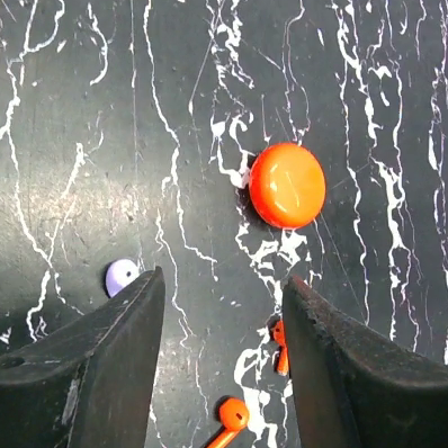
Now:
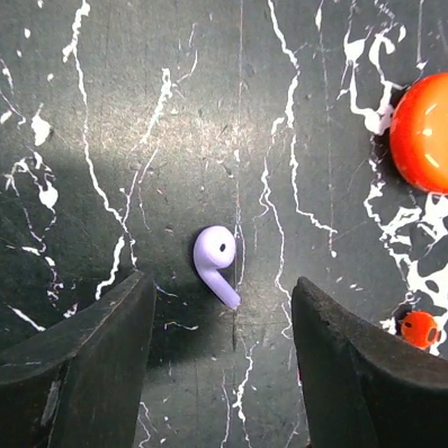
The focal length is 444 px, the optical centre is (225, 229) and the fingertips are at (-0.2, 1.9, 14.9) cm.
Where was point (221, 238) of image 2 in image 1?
[127, 268]
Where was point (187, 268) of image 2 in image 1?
[101, 294]
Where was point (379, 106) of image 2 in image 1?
[240, 167]
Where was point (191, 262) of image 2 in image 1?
[105, 288]
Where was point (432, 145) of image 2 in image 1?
[278, 194]
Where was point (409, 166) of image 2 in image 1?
[264, 209]
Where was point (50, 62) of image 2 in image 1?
out of view
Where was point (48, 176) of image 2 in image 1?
out of view
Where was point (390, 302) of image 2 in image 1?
[262, 314]
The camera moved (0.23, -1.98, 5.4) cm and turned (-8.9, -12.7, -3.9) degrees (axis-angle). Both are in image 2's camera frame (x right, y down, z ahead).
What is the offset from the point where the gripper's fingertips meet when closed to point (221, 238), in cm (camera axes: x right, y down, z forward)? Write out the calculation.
In image 1: (127, 268)
Lens distortion: small
With the camera's turn undone = (127, 268) rotated by (8.9, 12.7, 3.9) degrees = (227, 195)
Shift in y = 195 - 238 = -43 px
Pixels from centre = 195 - 229 = -34 px
Depth = (focal length * move down - pixels from centre * move ahead) / shift = (444 * (-1.98) - (-34) * 5.4) / (-43) = (-879.12 - (-183.6)) / (-43) = -695.52 / (-43) = 16.2 cm
Right of the camera = (x - centre x) * depth / focal length = (221 - 225) * 16.2 / 444 = -0.1 cm
Down from the camera = (y - centre y) * depth / focal length = (238 - 229) * 16.2 / 444 = 0.3 cm
From the fingertips = (right, down, depth) - fingertips = (-0.1, 0.3, 16.2) - (-0.2, 1.9, 14.9) = (0.1, -1.6, 1.3) cm
Between the fingers? no
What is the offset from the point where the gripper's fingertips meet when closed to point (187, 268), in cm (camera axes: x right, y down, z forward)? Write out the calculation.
In image 1: (101, 294)
Lens distortion: small
With the camera's turn undone = (101, 294) rotated by (8.9, 12.7, 3.9) degrees = (202, 218)
Shift in y = 218 - 268 = -50 px
Pixels from centre = 218 - 229 = -11 px
Depth = (focal length * move down - pixels from centre * move ahead) / shift = (444 * (-1.98) - (-11) * 5.4) / (-50) = (-879.12 - (-59.4)) / (-50) = -819.72 / (-50) = 16.4 cm
Right of the camera = (x - centre x) * depth / focal length = (187 - 225) * 16.4 / 444 = -1.4 cm
Down from the camera = (y - centre y) * depth / focal length = (268 - 229) * 16.4 / 444 = 1.4 cm
From the fingertips = (right, down, depth) - fingertips = (-1.4, 1.4, 16.4) - (-0.2, 1.9, 14.9) = (-1.2, -0.5, 1.5) cm
Between the fingers? maybe
